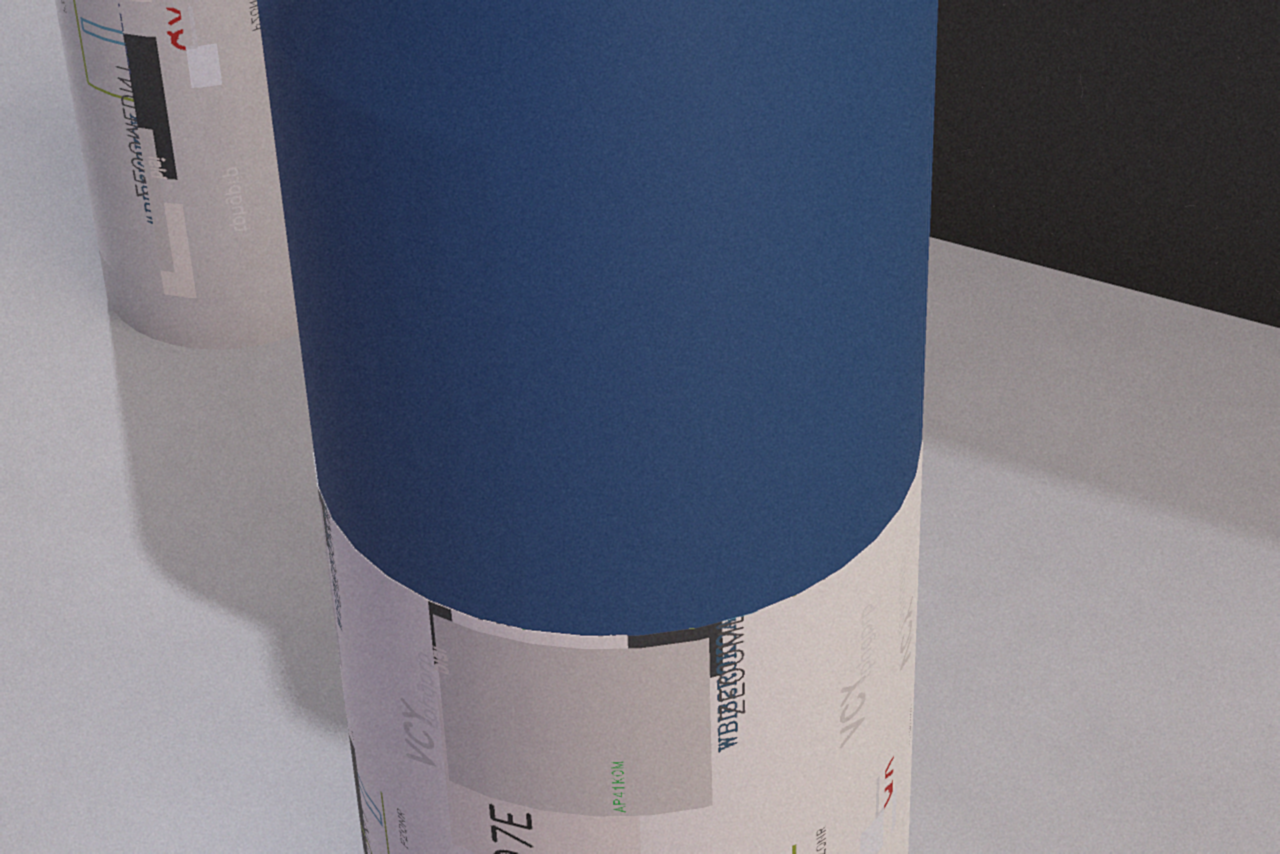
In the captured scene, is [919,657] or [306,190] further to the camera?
[919,657]

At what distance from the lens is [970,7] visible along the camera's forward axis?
2.283 feet

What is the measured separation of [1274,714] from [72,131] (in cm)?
35.9

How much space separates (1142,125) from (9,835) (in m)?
0.300

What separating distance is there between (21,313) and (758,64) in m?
0.406

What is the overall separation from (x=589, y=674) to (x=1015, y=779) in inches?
8.20

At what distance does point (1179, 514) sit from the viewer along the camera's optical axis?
65.5 centimetres

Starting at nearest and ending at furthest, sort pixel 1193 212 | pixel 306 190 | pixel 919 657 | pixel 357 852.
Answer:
1. pixel 306 190
2. pixel 357 852
3. pixel 919 657
4. pixel 1193 212

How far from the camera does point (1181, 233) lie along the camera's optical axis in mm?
705

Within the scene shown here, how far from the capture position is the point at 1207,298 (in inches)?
28.02

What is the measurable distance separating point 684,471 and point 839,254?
34 millimetres

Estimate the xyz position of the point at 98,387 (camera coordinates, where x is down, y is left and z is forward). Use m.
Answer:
(-0.009, 0.127, 0.703)

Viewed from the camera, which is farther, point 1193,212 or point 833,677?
point 1193,212

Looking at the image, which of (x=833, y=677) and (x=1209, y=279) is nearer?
(x=833, y=677)

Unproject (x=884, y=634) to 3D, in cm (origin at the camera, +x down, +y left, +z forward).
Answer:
(3.0, -3.5, 43.0)

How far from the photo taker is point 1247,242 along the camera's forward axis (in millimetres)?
697

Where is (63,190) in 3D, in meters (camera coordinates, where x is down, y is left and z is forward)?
(-0.060, 0.147, 0.769)

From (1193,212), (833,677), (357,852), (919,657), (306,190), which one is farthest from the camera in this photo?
(1193,212)

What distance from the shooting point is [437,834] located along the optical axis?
1.441ft

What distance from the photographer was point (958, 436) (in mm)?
679

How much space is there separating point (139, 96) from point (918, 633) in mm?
211

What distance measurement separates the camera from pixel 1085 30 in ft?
2.246

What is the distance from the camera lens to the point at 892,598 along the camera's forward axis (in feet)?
1.405
